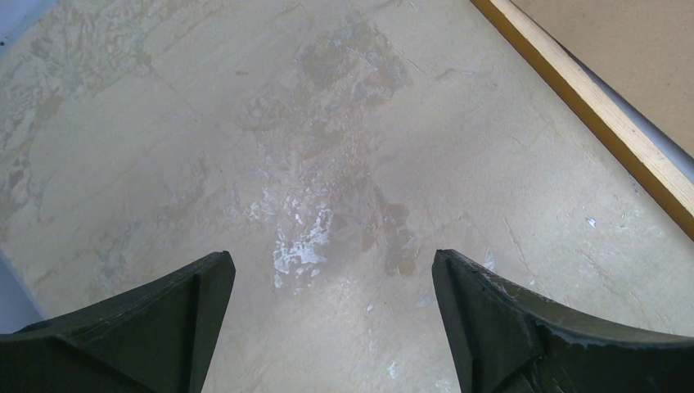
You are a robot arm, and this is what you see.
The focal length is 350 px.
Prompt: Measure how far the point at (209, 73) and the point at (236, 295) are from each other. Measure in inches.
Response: 7.8 inches

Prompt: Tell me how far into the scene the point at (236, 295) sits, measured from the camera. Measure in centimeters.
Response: 29.7 centimeters

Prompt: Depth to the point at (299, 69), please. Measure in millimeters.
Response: 303 millimeters

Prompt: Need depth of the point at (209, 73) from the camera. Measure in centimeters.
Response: 31.3 centimeters

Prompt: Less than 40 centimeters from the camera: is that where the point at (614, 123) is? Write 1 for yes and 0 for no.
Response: 1

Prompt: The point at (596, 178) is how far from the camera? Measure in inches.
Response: 10.5 inches

